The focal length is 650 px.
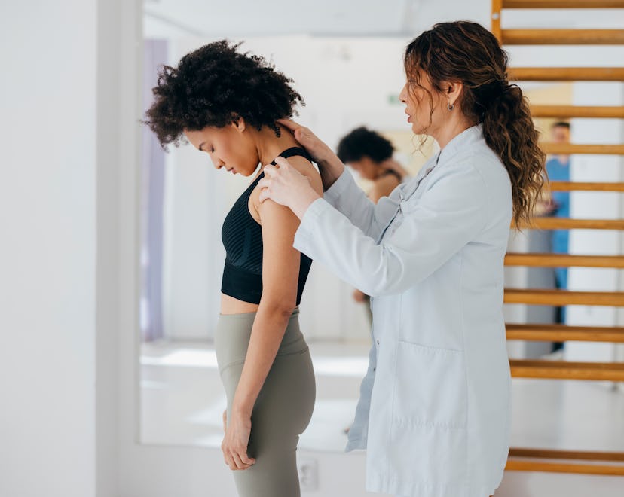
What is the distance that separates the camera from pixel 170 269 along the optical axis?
3.24 m

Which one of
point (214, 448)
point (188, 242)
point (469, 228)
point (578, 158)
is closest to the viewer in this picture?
point (469, 228)

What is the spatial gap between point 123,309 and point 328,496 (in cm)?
109

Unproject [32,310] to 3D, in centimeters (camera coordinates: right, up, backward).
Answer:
(-105, -23, -245)

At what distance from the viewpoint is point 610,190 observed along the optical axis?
2.21 metres

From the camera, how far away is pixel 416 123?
144cm

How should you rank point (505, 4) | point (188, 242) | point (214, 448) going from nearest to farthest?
1. point (505, 4)
2. point (214, 448)
3. point (188, 242)

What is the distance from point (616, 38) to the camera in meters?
2.13

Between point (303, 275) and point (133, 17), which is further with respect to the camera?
point (133, 17)

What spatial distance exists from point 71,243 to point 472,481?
1.72m

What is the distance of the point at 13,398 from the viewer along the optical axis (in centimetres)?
246

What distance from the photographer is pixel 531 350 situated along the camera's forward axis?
4.43 meters

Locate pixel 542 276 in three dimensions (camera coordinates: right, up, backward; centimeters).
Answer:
(161, -20, -454)

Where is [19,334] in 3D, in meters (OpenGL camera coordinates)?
(-1.10, -0.33, -2.45)

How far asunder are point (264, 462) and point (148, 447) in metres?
1.37

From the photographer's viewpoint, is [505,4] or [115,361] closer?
[505,4]

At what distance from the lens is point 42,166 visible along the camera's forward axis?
241cm

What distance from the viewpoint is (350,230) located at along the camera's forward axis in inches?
48.4

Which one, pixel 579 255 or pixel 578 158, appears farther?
pixel 578 158

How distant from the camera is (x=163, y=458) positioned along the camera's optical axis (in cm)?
261

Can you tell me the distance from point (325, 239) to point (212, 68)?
47 centimetres

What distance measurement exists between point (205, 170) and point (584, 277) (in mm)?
2775

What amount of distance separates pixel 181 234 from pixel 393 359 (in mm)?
2049
